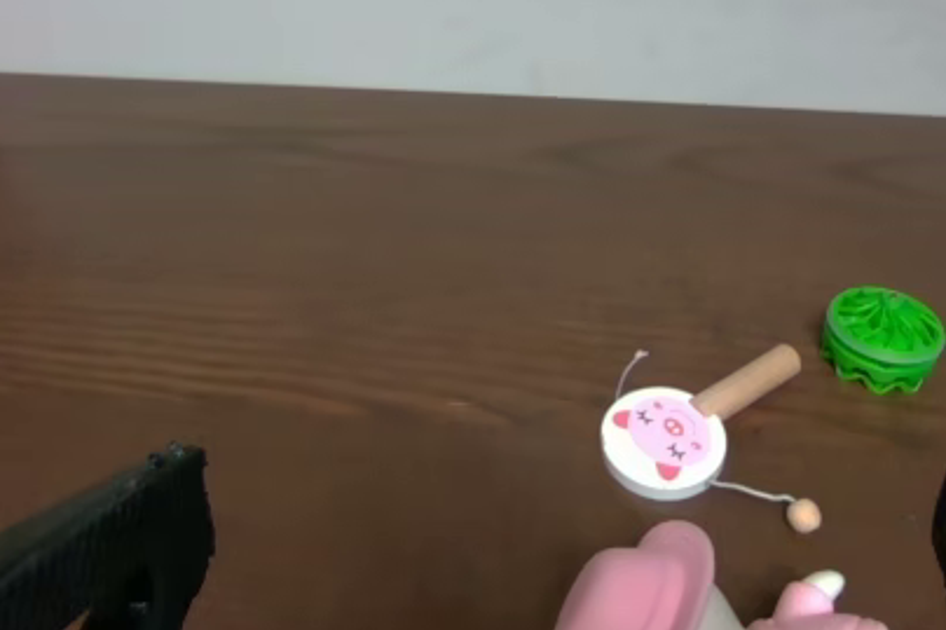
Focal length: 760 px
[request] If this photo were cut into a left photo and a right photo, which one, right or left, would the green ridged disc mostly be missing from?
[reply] left
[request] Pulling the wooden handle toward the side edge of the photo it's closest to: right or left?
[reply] right
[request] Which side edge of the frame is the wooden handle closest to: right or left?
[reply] right
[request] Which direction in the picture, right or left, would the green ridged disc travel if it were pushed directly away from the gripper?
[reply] right
